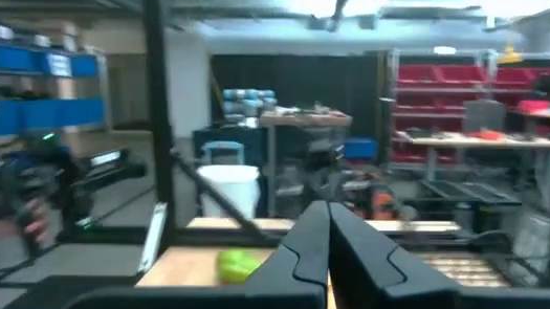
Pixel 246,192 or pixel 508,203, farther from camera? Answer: pixel 246,192
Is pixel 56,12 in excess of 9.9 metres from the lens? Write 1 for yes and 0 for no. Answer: 0
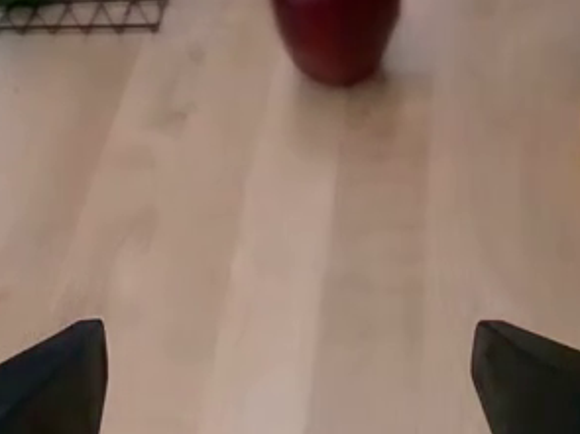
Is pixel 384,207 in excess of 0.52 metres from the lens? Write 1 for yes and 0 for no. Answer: 0
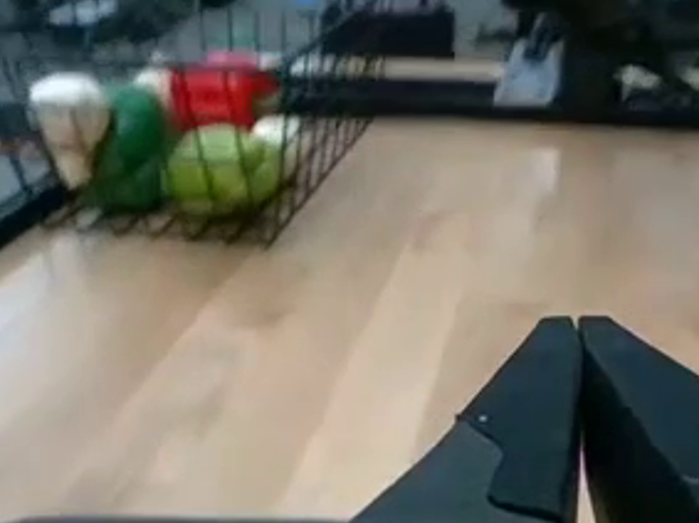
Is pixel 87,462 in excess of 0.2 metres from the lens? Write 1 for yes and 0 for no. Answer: 1
